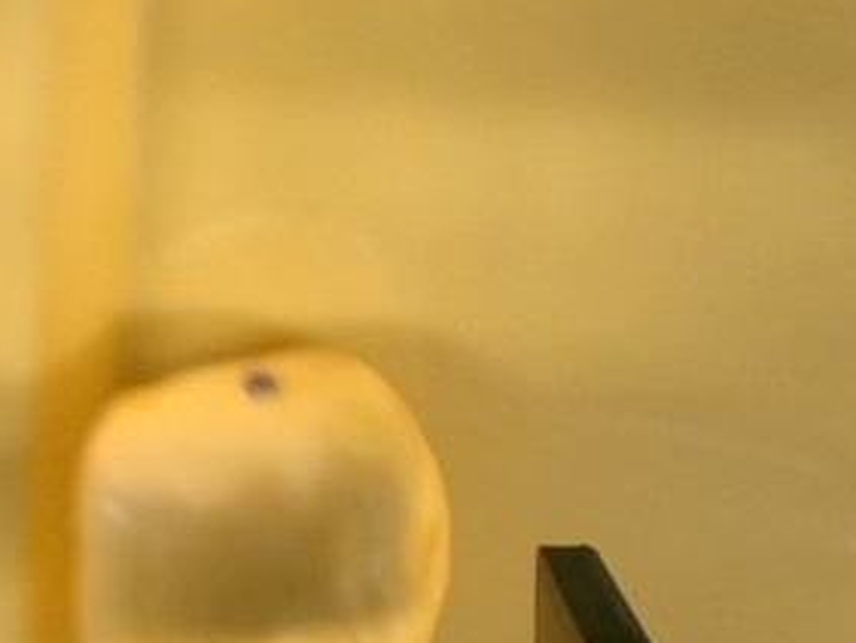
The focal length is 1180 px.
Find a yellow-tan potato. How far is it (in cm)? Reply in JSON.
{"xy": [263, 611], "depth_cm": 18.2}
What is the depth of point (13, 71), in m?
0.167
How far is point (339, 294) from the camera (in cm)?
20.3
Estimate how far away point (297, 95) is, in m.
0.191
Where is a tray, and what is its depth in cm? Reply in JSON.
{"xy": [750, 199], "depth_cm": 19.6}
